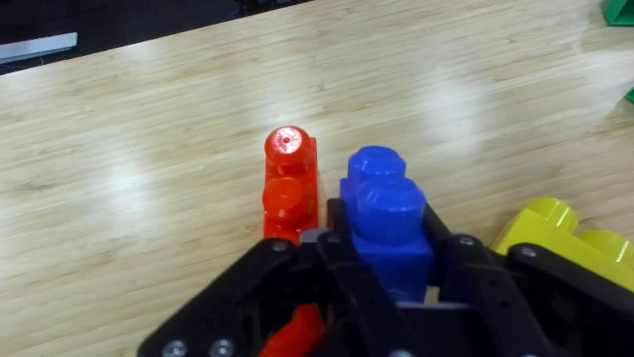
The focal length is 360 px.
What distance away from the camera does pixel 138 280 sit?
0.225 meters

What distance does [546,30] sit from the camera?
0.297 metres

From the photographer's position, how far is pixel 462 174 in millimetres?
241

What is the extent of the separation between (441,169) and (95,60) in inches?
12.01

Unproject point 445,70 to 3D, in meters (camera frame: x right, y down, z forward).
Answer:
(0.101, -0.086, 0.285)

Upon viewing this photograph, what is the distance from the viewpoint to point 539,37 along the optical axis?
29.4 cm

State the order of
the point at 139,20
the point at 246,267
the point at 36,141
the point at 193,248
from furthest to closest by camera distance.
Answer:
the point at 139,20, the point at 36,141, the point at 193,248, the point at 246,267

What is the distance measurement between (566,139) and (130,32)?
1638 millimetres

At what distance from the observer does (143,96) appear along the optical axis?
29.5 centimetres

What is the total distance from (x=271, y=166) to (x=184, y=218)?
8.1 centimetres

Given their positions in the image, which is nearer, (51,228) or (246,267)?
(246,267)

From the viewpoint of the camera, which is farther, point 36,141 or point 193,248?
point 36,141

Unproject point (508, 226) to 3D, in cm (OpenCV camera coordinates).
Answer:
(10.7, 2.5, 20.2)

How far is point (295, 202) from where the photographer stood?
0.588 feet

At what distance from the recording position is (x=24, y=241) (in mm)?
243

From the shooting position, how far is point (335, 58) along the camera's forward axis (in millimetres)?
300

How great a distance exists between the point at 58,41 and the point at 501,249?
1.759m

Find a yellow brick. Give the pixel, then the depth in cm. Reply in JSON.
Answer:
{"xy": [565, 243], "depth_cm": 18.2}
